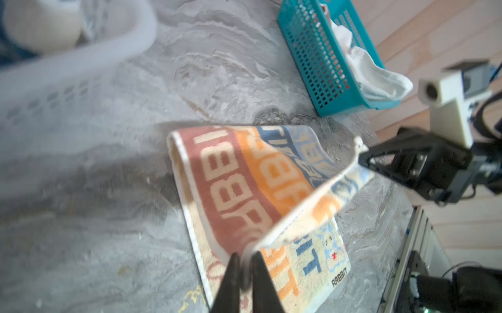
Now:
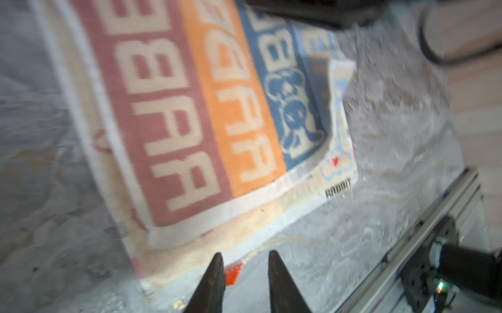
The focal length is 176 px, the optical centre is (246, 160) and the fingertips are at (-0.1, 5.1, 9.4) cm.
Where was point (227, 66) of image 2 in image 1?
[277, 176]
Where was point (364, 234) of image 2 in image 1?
[364, 285]
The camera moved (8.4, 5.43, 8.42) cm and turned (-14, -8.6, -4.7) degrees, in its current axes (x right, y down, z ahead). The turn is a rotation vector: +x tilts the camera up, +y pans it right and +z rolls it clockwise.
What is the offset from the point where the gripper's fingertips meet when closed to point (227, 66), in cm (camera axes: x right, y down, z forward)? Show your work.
In image 1: (277, 176)
Lens distortion: small, but non-square pixels can throw off triangulation
Estimated depth ≈ 15.3 cm
Right of the camera ≈ -1.6 cm
Down from the camera ≈ -7.7 cm
Offset = (right, down, depth) - fingertips = (-1.6, -7.7, 15.3) - (-0.1, 5.1, 9.4) = (-1.5, -12.8, 5.9) cm
Between the fingers? no
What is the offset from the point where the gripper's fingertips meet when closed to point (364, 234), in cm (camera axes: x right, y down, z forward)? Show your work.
In image 1: (364, 285)
Lens distortion: small, but non-square pixels can throw off triangulation
Estimated depth ≈ 23.4 cm
Right of the camera ≈ 15.7 cm
Down from the camera ≈ 9.2 cm
Offset = (right, down, depth) - fingertips = (15.7, 9.2, 23.4) - (-0.1, 5.1, 9.4) = (15.8, 4.1, 14.0) cm
Between the fingers? no
